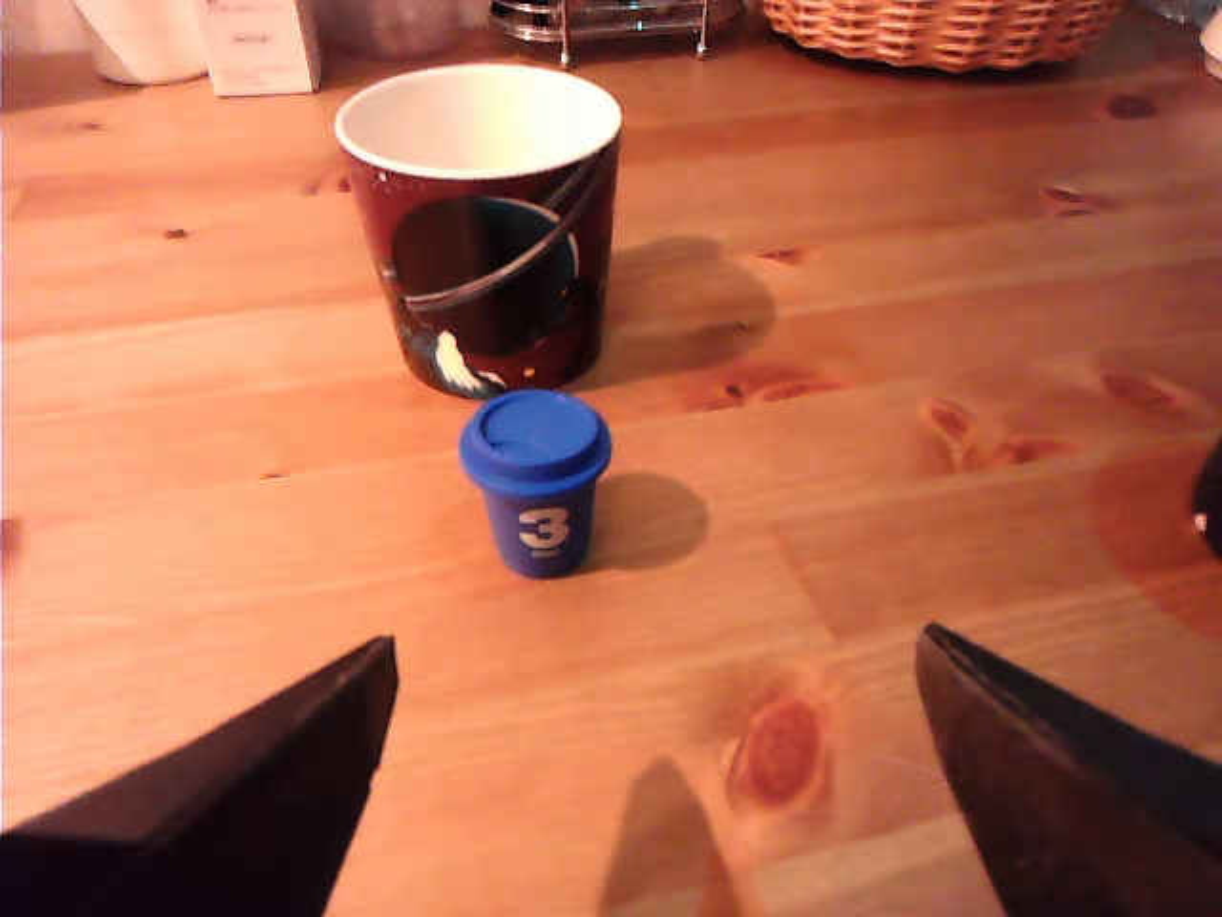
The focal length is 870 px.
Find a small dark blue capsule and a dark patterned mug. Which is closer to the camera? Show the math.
Small dark blue capsule: pixel (535, 482), depth ≈ 19.7 cm
Dark patterned mug: pixel (482, 220), depth ≈ 23.3 cm
Compare the depths: 19.7 < 23.3
Answer: small dark blue capsule
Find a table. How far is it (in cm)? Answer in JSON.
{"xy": [917, 287], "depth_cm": 33.8}
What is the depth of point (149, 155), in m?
0.42
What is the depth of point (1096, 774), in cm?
8.8
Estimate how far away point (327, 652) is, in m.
0.21
